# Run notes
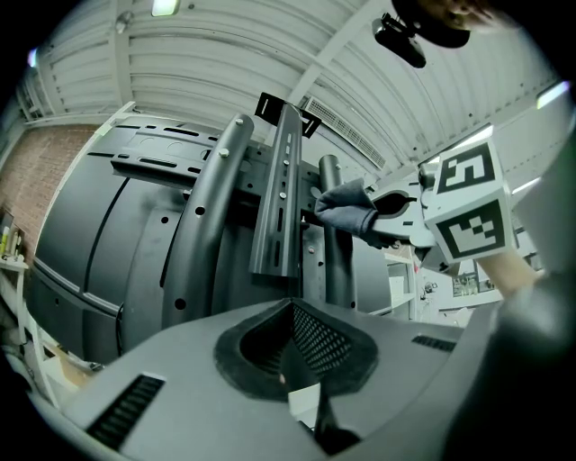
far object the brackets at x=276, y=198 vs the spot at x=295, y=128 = spot at x=295, y=128
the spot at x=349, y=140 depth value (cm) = 123.5
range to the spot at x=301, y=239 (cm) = 28.8
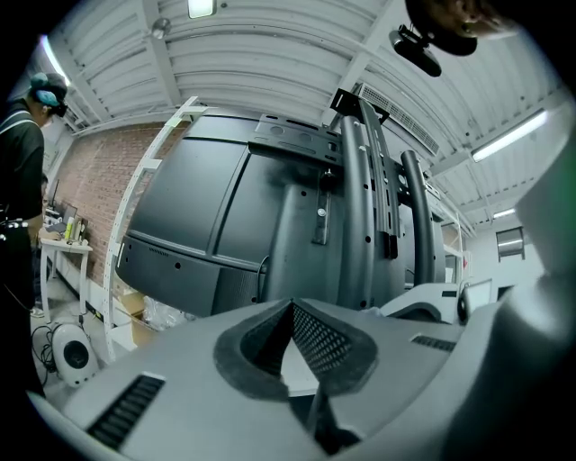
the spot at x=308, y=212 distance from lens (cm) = 27.9
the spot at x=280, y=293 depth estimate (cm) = 22.5
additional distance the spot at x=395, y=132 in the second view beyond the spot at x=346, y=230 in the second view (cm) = 85.8
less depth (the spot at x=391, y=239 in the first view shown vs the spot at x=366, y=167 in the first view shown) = spot at x=391, y=239 in the first view shown
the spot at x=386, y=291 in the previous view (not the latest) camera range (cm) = 43.6
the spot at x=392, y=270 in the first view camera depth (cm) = 157.0
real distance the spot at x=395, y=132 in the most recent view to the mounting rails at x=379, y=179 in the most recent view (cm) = 155.7
